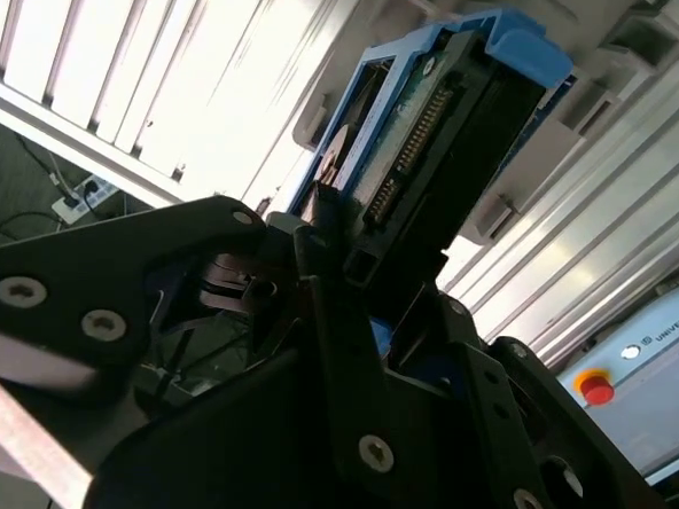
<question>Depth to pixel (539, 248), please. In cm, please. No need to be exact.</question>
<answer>44 centimetres.</answer>
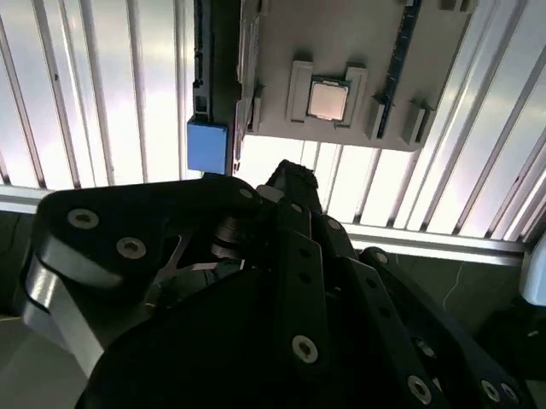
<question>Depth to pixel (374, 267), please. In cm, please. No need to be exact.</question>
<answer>12 centimetres.</answer>
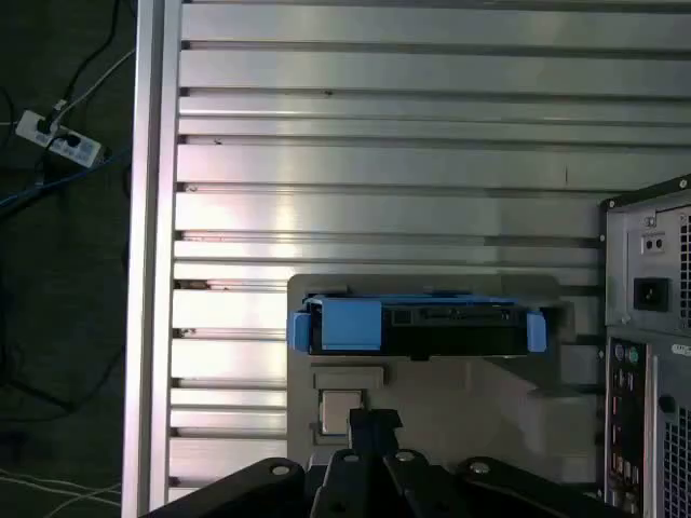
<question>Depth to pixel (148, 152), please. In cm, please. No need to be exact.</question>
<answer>35 centimetres.</answer>
